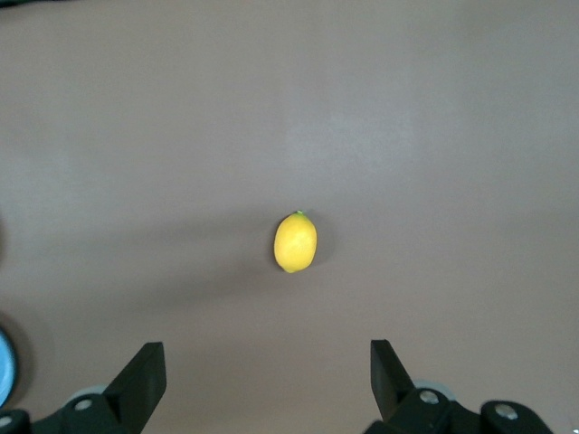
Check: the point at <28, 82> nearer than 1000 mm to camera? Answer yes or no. yes
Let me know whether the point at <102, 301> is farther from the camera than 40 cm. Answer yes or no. yes
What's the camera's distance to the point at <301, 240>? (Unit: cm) 50.0
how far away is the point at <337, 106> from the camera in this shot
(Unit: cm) 53.0
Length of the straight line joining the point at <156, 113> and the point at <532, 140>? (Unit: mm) 578
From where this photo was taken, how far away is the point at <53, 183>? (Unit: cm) 54.2
